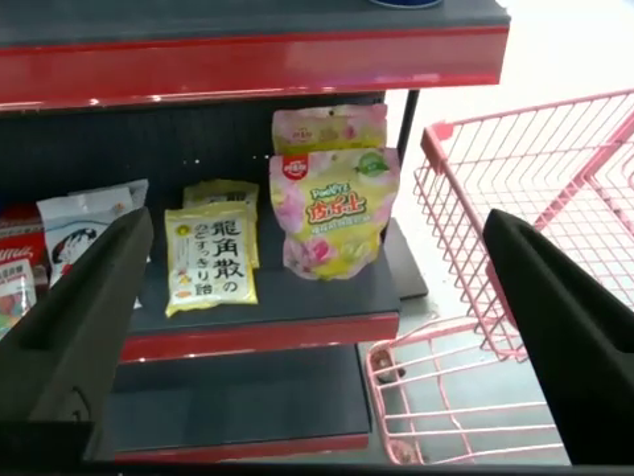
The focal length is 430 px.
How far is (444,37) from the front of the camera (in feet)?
1.038

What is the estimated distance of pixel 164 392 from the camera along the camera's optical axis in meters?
0.925

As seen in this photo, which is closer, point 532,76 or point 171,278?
point 171,278

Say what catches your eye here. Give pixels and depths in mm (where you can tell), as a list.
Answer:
- pink wire cart (575, 251)
- pale green bag (333, 192): 576 mm

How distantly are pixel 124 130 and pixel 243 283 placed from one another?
0.310 meters

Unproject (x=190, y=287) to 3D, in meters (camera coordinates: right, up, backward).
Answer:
(-0.182, -0.072, -0.619)

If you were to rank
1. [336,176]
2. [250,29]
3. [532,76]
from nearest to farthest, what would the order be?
1. [250,29]
2. [336,176]
3. [532,76]

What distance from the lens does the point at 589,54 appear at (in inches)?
88.27

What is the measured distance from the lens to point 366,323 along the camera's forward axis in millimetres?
635

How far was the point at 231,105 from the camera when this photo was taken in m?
0.668

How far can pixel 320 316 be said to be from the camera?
627 mm

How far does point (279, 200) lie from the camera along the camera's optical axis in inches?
22.51

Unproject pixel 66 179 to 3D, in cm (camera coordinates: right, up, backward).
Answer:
(-43.2, 10.2, -72.4)

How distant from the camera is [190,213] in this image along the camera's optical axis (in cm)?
70.1

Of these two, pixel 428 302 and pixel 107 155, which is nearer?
pixel 107 155

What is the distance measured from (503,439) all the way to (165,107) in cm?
99.8

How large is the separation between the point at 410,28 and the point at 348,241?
13.59 inches

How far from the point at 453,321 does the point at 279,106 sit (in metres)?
0.787
